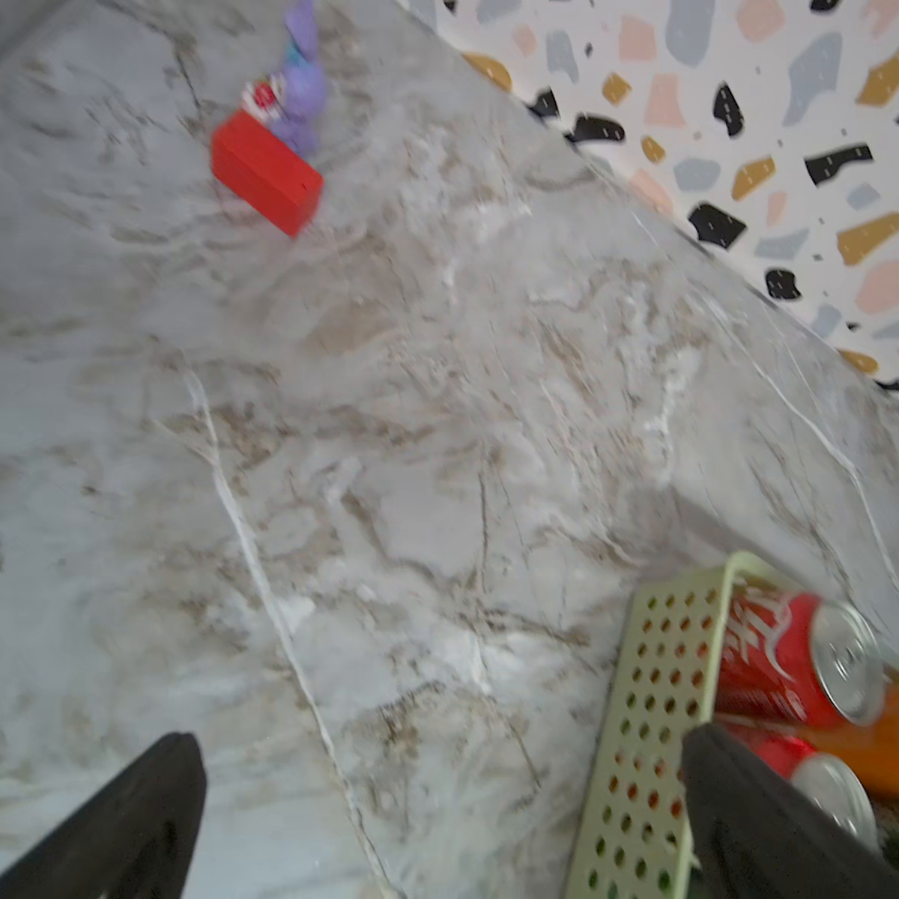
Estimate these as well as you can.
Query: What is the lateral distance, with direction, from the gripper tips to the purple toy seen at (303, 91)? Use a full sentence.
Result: The horizontal offset in the image from the tool tip to the purple toy seen at (303, 91) is 8.0 cm to the left.
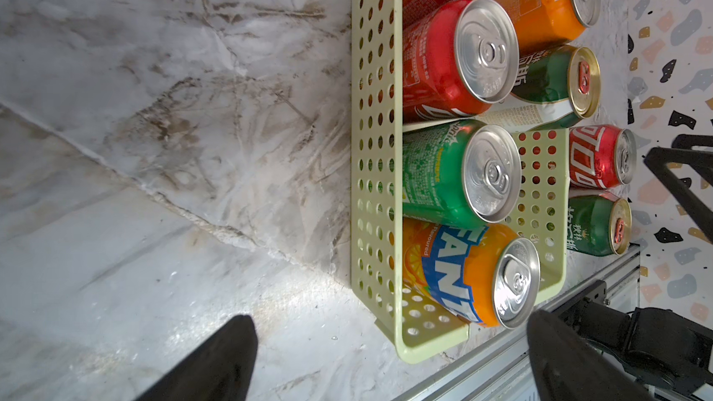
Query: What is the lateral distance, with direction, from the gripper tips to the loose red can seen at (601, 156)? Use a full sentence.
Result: The horizontal offset in the image from the tool tip to the loose red can seen at (601, 156) is 21.2 cm to the right.
